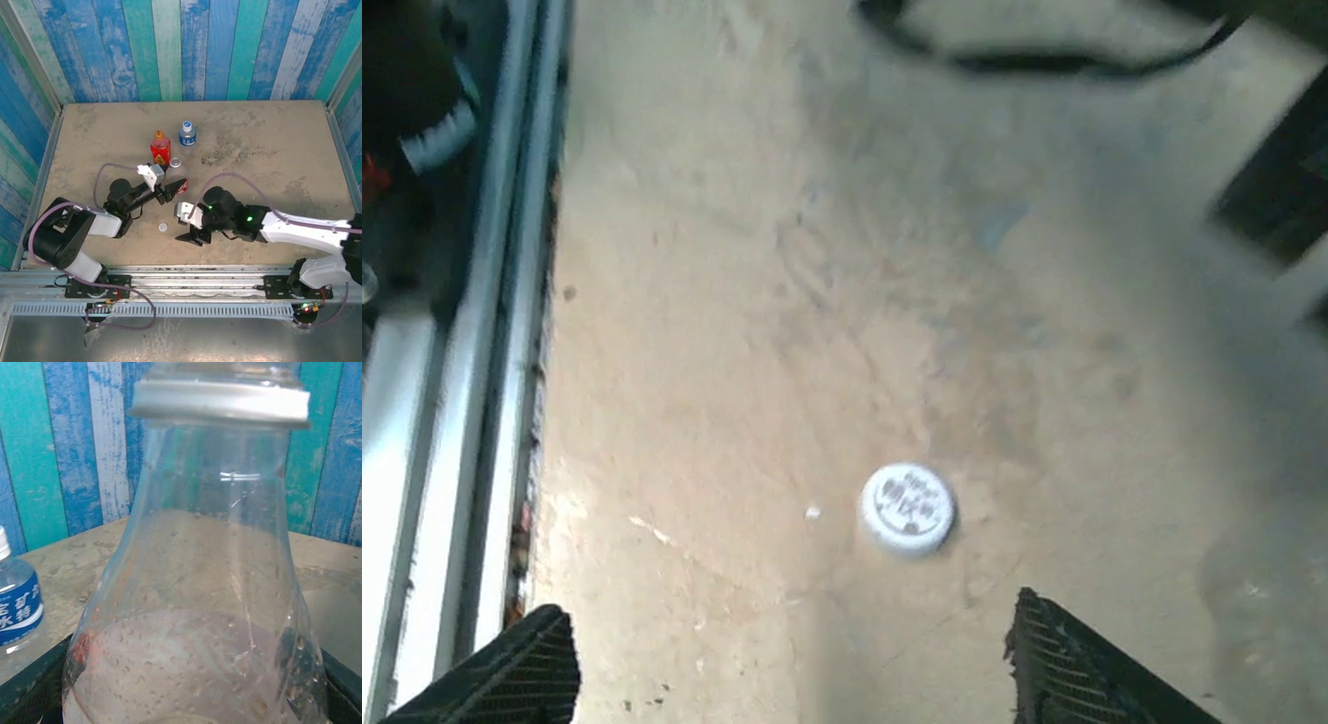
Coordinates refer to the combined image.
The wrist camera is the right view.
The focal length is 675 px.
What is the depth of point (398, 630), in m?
0.206
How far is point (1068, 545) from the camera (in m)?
0.220
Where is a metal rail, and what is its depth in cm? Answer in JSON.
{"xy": [389, 514], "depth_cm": 22.2}
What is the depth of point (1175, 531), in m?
0.223
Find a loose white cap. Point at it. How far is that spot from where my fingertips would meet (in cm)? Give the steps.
Where the fingertips would meet: pixel (792, 637), depth ≈ 9.6 cm
Loose white cap: pixel (907, 509), depth ≈ 21.8 cm
Ahead = object depth - fingertip depth = 21.8 - 9.6 = 12.2 cm
Right of the fingertips ≈ 3.9 cm
Down from the fingertips ≈ 0.0 cm
Straight-line distance = sqrt(ahead^2 + right^2 + down^2) = sqrt(12.2^2 + 3.9^2 + 0.0^2) = 12.8 cm
